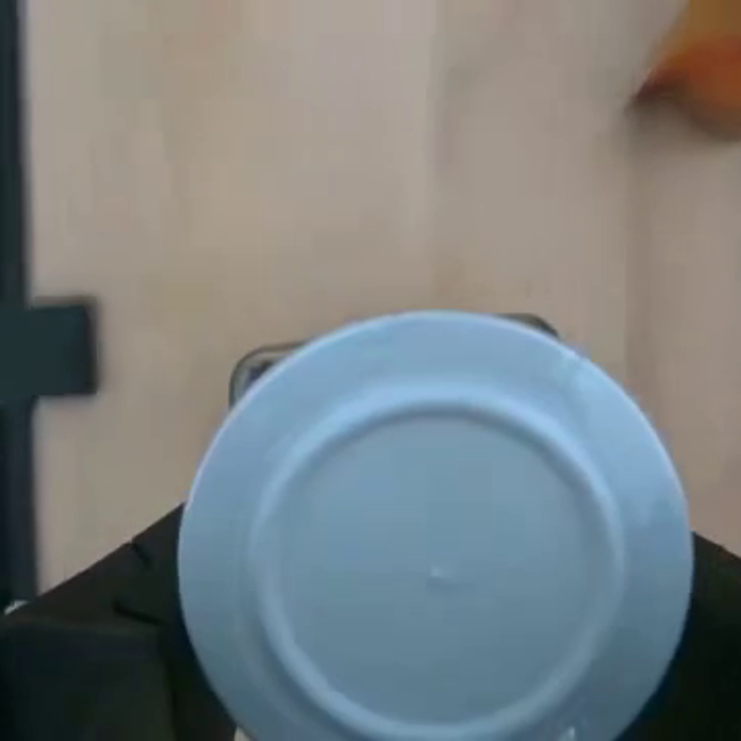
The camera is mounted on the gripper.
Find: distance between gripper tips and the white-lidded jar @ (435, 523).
5.0 centimetres
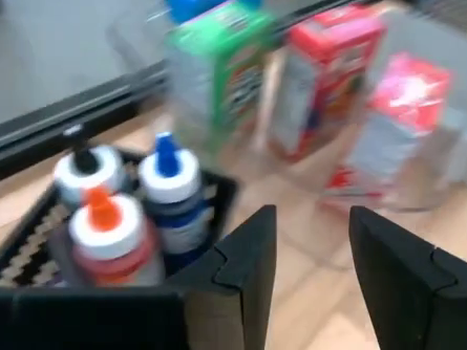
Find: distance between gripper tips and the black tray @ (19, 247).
17.6 centimetres
